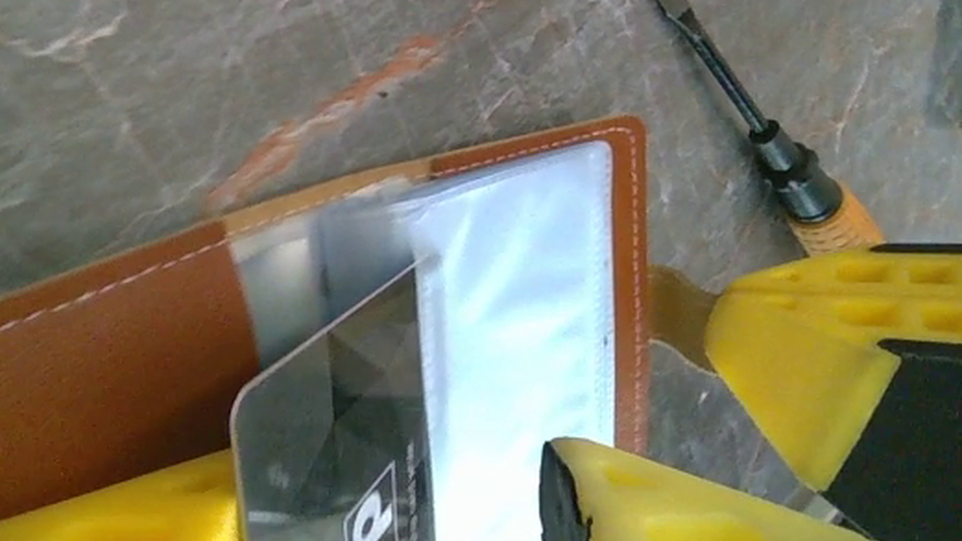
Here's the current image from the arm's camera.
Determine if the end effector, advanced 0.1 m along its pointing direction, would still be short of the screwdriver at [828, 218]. yep
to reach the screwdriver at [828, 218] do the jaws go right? yep
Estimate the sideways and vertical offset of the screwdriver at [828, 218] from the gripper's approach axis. 0.130 m to the right / 0.028 m down
